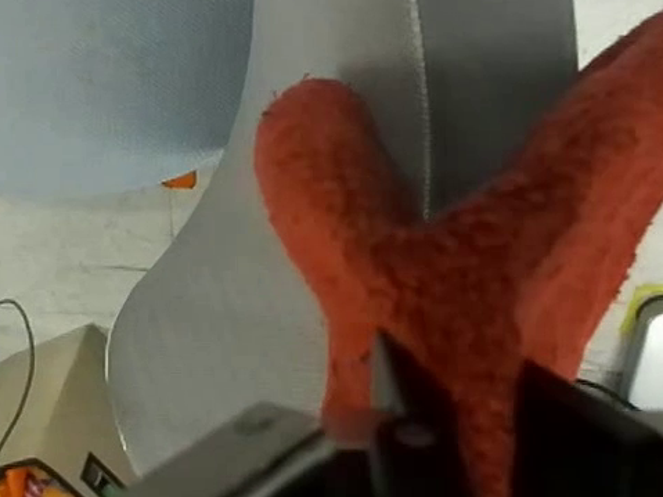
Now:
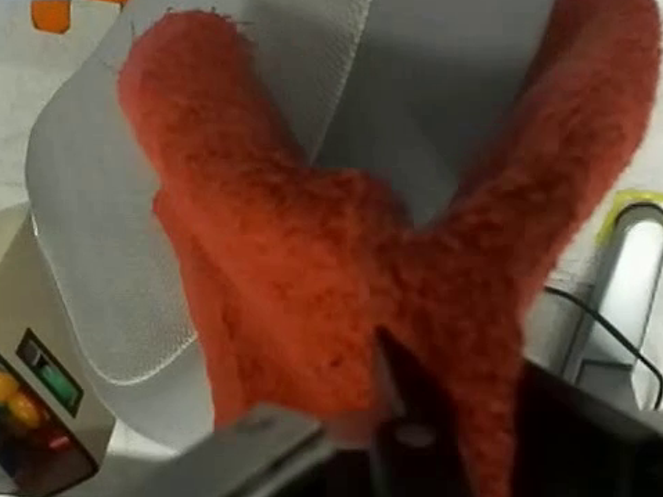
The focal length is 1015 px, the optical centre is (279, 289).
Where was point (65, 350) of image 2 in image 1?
[125, 469]
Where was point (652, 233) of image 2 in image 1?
out of view
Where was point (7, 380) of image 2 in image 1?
out of view
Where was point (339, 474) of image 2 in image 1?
on the gripper
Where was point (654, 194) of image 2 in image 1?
out of view
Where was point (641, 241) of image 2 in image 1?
out of view
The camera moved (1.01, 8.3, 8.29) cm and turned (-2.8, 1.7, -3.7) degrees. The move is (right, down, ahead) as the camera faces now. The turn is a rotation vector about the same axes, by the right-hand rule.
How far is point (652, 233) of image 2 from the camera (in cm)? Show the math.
Match in image 1: out of view, so can't triangulate
Estimated depth ≈ 127.6 cm
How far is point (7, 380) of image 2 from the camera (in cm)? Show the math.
Match in image 1: out of view, so can't triangulate
Estimated depth ≈ 131.6 cm
